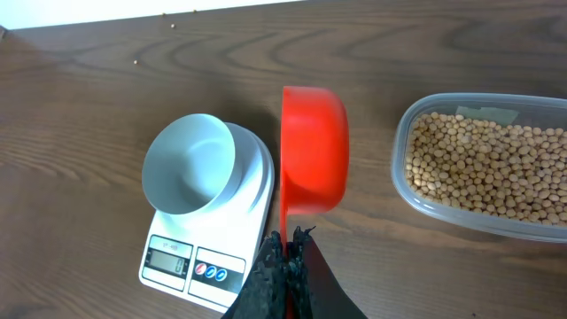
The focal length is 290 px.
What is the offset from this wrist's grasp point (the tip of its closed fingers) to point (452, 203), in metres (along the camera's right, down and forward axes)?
(0.149, 0.004, 0.153)

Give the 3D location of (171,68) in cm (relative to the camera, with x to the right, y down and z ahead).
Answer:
(-19.3, -15.8, 50.5)

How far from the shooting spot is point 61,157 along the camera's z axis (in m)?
0.512

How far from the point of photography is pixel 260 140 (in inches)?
14.69

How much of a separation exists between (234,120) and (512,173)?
1.082ft

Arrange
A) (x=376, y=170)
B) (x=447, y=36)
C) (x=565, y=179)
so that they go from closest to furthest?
1. (x=565, y=179)
2. (x=376, y=170)
3. (x=447, y=36)

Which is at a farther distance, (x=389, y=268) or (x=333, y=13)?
(x=333, y=13)

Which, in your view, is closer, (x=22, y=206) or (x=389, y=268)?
(x=389, y=268)

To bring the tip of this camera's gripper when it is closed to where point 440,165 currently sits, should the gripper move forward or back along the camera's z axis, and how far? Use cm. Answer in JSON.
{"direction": "forward", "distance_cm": 16.9}

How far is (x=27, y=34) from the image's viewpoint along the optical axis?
28.17 inches

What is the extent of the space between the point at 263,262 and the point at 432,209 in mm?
206

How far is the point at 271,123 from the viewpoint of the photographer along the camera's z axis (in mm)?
401

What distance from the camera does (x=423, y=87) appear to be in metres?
0.355

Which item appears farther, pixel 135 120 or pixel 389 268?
pixel 135 120

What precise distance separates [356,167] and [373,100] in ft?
0.305

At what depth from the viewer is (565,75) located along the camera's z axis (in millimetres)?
311

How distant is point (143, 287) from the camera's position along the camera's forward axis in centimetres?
37.3

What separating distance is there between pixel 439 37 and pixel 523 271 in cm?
28.4

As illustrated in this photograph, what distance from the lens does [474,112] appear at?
26.9 centimetres

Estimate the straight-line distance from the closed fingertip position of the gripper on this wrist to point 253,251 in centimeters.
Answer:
24.2

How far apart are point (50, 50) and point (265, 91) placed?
573 mm

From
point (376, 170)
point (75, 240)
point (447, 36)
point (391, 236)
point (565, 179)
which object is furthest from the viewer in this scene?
point (75, 240)

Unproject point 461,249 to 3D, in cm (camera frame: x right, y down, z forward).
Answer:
(18.0, 9.1, 28.4)

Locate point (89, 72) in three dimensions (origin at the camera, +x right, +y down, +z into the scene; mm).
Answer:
(-387, -174, 577)

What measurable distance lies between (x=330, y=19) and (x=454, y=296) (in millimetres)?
392

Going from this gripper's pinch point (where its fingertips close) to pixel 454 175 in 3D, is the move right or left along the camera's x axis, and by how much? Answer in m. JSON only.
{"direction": "right", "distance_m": 0.156}

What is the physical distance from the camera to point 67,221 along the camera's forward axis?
17.87 inches
